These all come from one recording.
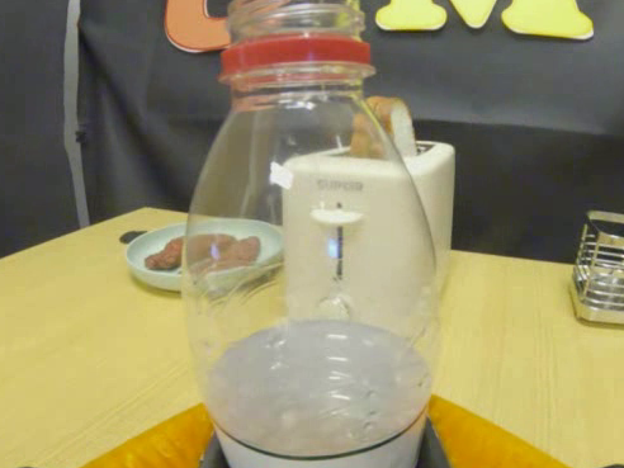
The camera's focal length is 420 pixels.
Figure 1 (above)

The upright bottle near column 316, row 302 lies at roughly 8.7 centimetres from the camera.
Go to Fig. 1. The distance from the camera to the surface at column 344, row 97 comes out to 9.2 centimetres.
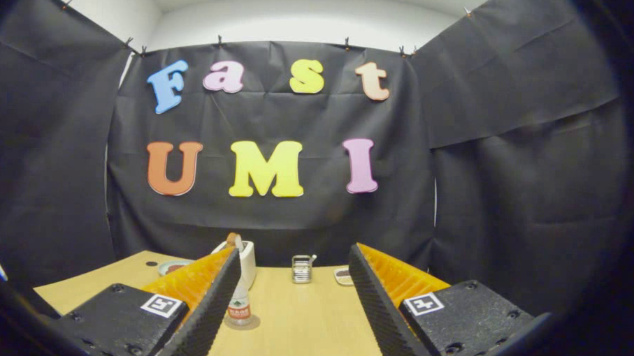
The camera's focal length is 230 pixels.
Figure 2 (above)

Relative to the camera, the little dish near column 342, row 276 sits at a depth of 74.5 centimetres.
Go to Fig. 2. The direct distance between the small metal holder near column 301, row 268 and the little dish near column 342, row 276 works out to 15.5 centimetres.
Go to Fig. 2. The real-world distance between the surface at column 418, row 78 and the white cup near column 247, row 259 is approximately 142.4 centimetres.
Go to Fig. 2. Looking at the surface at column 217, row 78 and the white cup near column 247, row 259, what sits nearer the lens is the white cup near column 247, row 259.
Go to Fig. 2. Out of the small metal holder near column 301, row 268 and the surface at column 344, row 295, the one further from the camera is the small metal holder near column 301, row 268.
